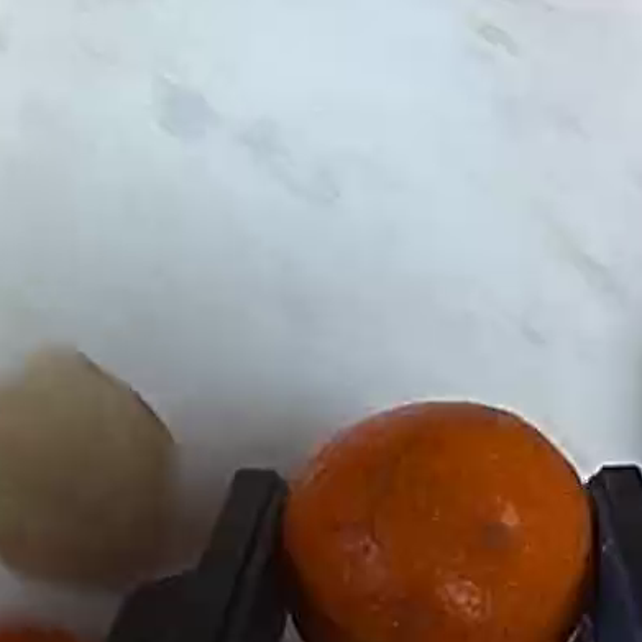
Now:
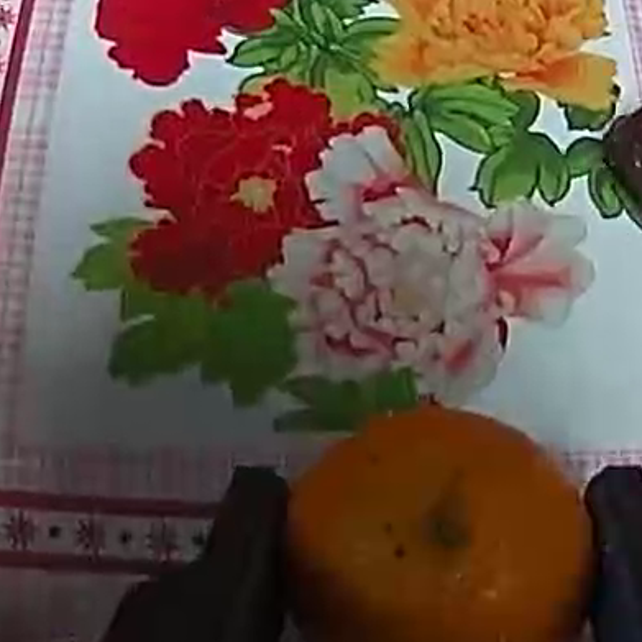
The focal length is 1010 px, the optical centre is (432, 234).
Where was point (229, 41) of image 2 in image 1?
out of view
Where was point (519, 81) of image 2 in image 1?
out of view
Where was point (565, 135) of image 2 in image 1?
out of view
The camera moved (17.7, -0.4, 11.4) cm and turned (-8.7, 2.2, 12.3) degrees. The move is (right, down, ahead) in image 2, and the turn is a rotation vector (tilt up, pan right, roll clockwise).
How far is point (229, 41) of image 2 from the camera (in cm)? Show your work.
Match in image 1: out of view, so can't triangulate
Depth by eye ≈ 15.7 cm
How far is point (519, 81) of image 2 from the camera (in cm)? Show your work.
Match in image 1: out of view, so can't triangulate
Depth by eye ≈ 16.9 cm
